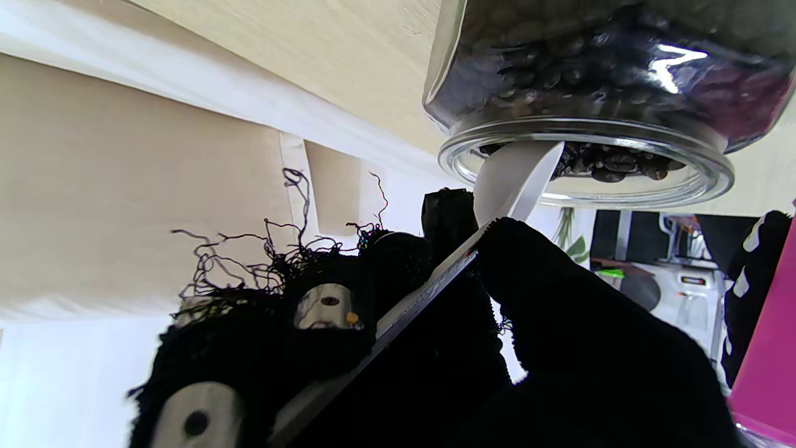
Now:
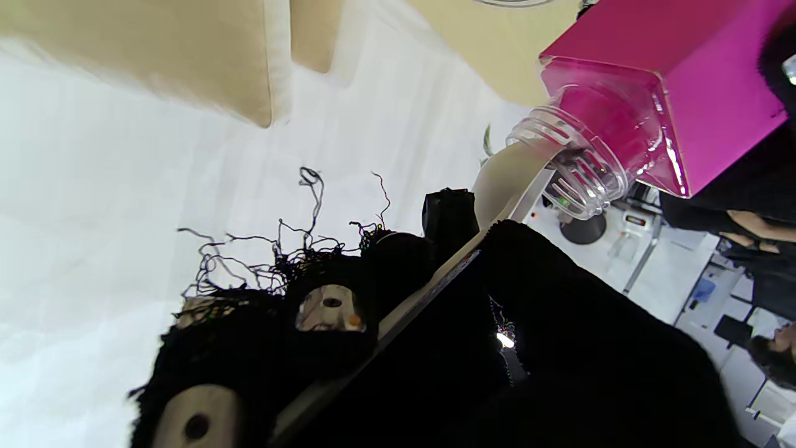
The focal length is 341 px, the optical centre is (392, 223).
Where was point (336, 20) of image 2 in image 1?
[357, 182]
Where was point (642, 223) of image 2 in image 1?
[701, 282]
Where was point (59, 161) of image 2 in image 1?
[85, 412]
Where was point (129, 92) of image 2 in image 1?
[160, 314]
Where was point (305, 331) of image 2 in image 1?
on the gripper
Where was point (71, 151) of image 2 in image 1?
[98, 397]
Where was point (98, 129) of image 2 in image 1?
[128, 364]
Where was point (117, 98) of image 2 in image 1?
[148, 324]
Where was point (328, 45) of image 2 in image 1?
[352, 207]
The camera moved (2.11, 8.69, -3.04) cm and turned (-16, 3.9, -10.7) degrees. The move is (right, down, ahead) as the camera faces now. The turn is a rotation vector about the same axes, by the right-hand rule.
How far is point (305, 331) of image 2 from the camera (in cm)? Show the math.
In image 1: it moves with the camera, so can't triangulate
Depth ≈ 5.8 cm
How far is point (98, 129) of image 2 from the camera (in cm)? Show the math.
In image 1: (128, 364)
Lens distortion: small
Corrected for the turn = (128, 364) rotated by (16, -3.9, 10.7) degrees = (91, 215)
Parallax in y = 215 − 129 = 86 px
Pixels from centre = 215 − 223 = -8 px
Depth = (focal length × move down − pixels from centre × move ahead) / parallax = (341 × 8.69 − (-8) × (-3.04)) / 86 = (2963.29 − 24.32) / 86 = 2938.97 / 86 = 34.2 cm
